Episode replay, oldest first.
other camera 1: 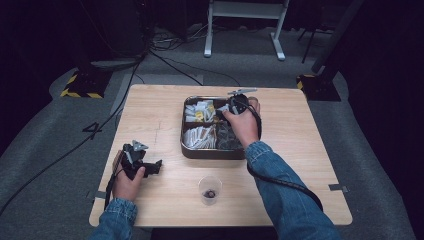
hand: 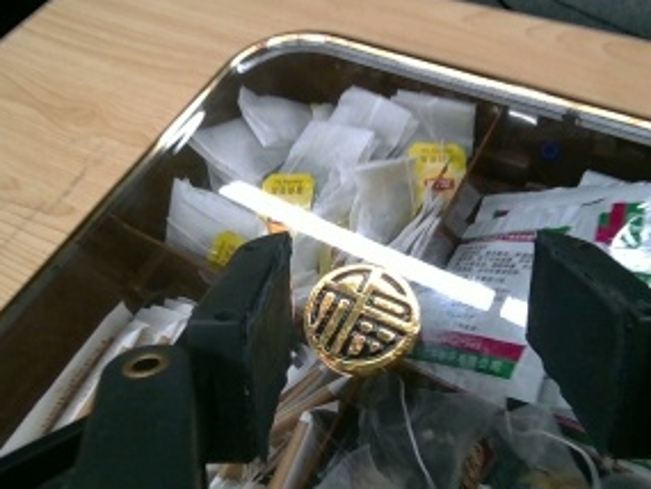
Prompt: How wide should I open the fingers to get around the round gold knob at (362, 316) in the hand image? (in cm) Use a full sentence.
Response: The width across the round gold knob at (362, 316) in the hand image works out to 3.2 cm.

